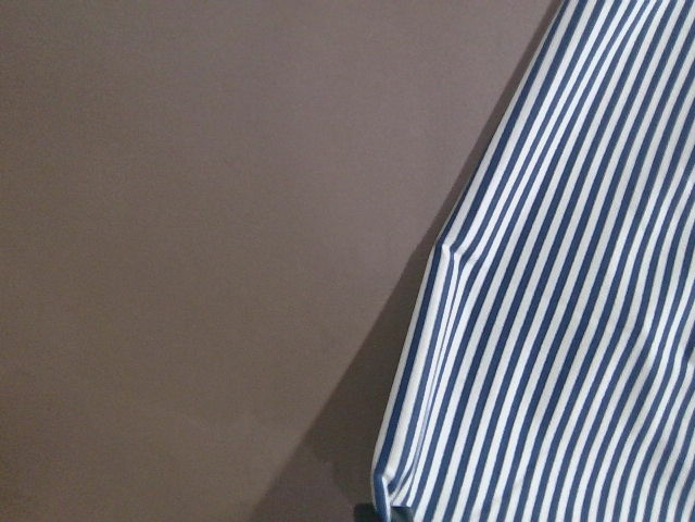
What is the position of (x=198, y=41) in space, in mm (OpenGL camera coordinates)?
(-58, 85, -194)

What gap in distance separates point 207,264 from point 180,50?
0.08m

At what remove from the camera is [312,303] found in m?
0.19

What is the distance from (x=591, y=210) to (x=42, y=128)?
8.51 inches

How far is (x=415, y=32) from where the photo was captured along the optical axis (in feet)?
0.65

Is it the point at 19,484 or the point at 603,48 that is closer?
the point at 19,484

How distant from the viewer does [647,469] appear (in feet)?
0.66

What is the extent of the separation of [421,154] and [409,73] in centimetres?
3.3

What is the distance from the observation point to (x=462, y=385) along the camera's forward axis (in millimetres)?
193

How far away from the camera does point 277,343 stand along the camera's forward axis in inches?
7.46

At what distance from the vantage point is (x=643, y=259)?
205 mm

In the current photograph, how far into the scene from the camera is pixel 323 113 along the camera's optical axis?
0.20 metres

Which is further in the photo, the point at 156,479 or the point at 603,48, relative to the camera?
the point at 603,48

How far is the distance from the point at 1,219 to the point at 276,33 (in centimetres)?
12.5

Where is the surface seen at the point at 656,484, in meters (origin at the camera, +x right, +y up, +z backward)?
(0.123, -0.088, -0.200)

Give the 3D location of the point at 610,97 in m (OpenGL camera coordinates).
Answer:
(0.109, 0.069, -0.208)

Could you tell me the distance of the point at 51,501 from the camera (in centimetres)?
18.2

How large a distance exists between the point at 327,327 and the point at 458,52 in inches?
4.69

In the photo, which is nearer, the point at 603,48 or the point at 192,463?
the point at 192,463

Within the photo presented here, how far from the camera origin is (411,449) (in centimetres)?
17.7

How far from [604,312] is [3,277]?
9.07 inches
